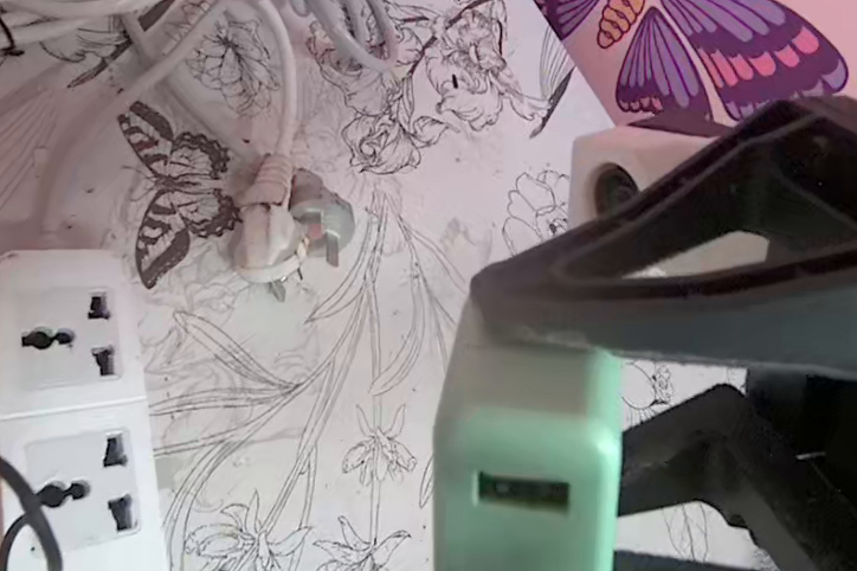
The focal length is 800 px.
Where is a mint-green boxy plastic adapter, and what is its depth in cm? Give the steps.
Location: (530, 403)
Edge pixels: (435, 527), (614, 527)
Size in pixels = 614 - 435 = 179 px
Actual size ≈ 2.5 cm
Depth = focal length * actual size / size in pixels = 800 * 2.5 / 179 = 11.2 cm
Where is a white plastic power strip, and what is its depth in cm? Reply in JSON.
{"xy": [57, 348], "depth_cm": 27.9}
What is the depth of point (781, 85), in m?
0.594
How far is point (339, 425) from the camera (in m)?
0.368
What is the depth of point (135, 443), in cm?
28.1
